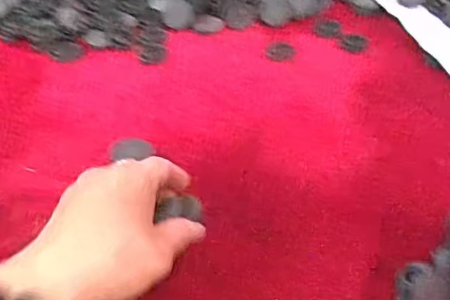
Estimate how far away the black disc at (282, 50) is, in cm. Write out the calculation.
Endpoints: (265, 52), (295, 52)
Real span ≈ 3.2 cm
Span in the image = 295 − 265 = 30 px
Focal length ≈ 520 px
Distance = focal length × real span / span in the image = 520 × 3.2 / 30 = 55.5 cm
